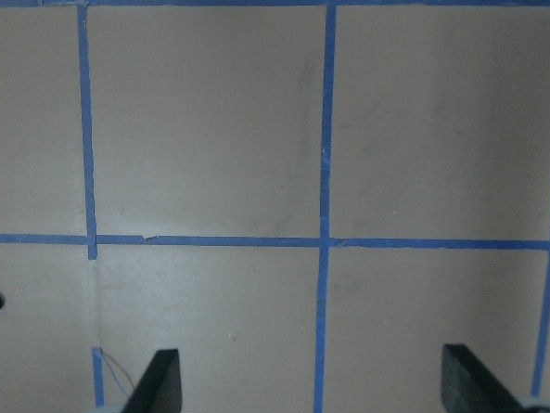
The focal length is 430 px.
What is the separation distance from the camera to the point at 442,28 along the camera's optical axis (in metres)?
0.412

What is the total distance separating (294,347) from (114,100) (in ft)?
1.048

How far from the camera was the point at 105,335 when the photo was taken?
0.475 m

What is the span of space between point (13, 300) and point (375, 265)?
0.393 meters

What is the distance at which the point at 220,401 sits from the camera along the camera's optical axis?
483 mm

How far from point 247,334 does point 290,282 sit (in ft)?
0.247

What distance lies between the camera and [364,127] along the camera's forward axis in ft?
1.410

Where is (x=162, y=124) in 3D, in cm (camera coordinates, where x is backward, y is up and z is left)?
(-43.6, 8.3, 11.4)

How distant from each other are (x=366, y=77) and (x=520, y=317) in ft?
0.987

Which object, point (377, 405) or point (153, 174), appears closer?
point (153, 174)

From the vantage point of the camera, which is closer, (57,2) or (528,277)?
(57,2)

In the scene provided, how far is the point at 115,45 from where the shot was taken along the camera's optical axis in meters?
0.425

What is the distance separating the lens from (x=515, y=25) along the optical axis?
41.0 centimetres

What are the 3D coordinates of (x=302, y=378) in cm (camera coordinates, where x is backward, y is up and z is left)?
(-47.6, -18.8, -3.1)

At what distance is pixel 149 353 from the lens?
1.563 ft

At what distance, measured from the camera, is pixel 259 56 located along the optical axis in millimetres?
422

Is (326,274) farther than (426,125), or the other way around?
(326,274)

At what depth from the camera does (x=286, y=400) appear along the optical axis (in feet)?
1.577

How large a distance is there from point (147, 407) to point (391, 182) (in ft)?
1.210

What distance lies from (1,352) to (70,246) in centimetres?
15.1

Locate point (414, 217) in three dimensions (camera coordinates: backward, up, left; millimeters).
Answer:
(-443, -11, -143)
